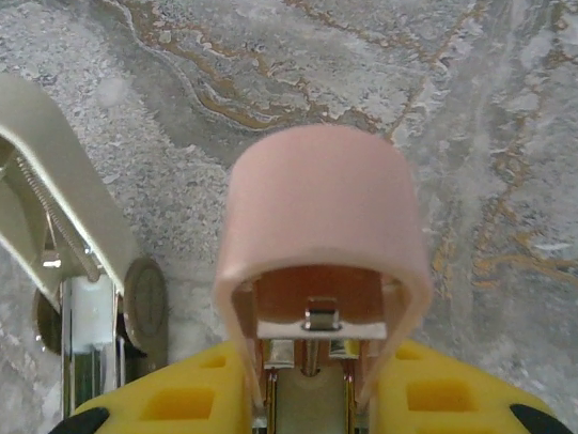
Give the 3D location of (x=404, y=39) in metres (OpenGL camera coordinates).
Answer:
(0.042, 0.065, -0.149)

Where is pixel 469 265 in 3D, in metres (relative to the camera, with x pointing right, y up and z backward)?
(0.056, -0.015, -0.128)

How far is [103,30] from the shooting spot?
0.162 meters

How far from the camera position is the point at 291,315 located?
0.201 feet

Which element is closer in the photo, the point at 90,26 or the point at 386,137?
the point at 386,137

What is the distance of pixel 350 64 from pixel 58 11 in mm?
119

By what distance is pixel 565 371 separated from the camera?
119mm

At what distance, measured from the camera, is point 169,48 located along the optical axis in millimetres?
157

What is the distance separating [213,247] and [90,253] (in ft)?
0.126

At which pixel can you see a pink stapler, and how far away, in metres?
[323,214], 0.051 metres

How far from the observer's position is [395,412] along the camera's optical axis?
0.206ft

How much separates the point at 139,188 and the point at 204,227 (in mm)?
27

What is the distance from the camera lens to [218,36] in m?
0.156

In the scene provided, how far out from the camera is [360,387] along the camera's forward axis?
0.081 metres

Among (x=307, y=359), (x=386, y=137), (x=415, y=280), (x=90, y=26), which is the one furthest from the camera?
(x=90, y=26)

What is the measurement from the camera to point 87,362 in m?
0.111

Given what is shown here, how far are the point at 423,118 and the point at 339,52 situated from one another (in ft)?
0.129

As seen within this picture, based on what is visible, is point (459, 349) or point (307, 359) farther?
point (459, 349)
